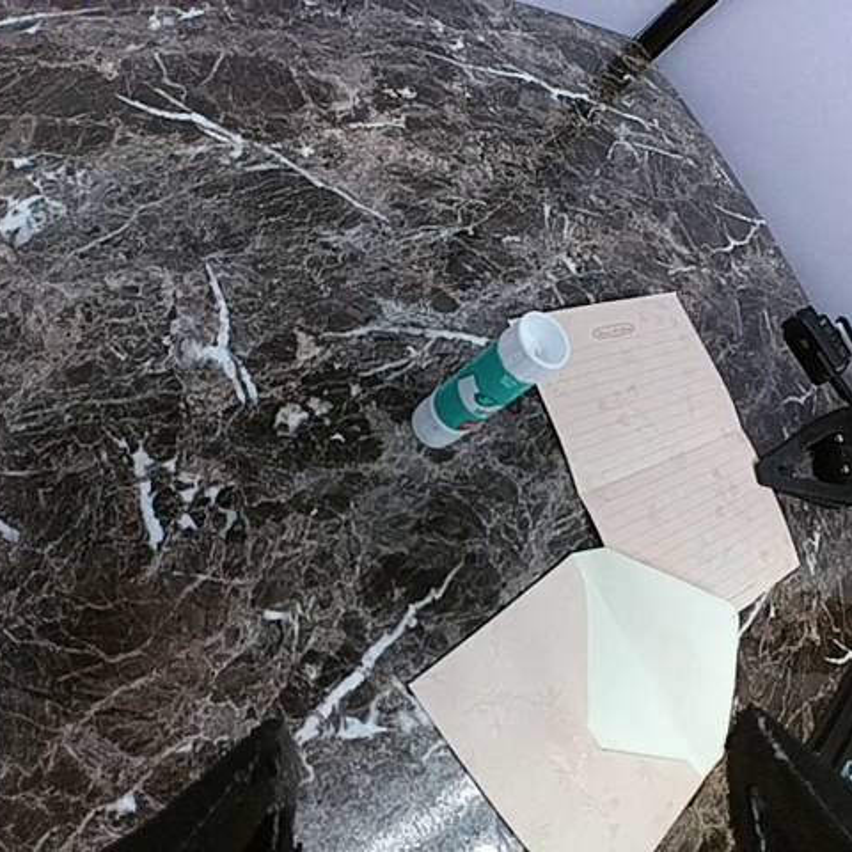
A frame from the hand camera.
Does hugging the left side of the frame give less or more clearance from the cream envelope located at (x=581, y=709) than hugging the right side?
more
If the cream envelope gets towed away from the middle of the image, which side goes last, right or left?
left
